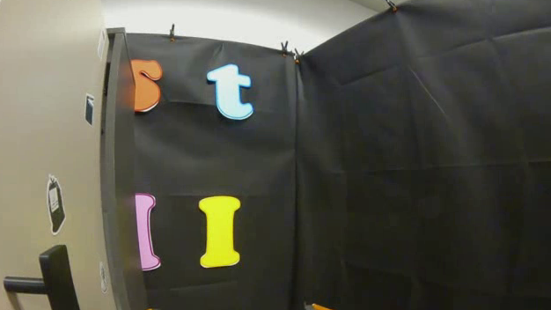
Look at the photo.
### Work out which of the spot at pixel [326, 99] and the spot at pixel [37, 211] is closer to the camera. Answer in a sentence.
The spot at pixel [37, 211] sits closer.

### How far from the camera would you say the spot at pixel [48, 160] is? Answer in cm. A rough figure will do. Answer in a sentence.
The camera is 16 centimeters from the spot at pixel [48, 160].

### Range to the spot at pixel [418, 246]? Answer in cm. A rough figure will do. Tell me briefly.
Close to 69 centimeters.

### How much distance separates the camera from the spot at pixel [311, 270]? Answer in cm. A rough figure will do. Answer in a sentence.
The camera is 109 centimeters from the spot at pixel [311, 270].

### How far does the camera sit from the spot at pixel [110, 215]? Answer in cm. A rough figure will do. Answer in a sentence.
It's roughly 36 centimeters from the lens.

